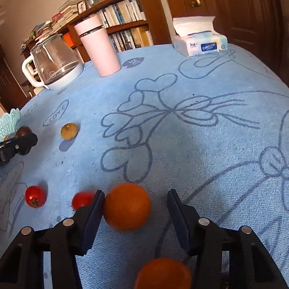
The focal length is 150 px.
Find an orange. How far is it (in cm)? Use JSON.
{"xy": [126, 206], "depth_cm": 9.7}
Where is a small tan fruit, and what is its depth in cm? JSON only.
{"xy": [68, 131], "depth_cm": 20.3}
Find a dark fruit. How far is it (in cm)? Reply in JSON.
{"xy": [22, 132], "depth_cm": 17.0}
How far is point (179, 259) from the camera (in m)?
0.089
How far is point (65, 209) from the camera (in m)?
0.143
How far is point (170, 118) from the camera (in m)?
0.177
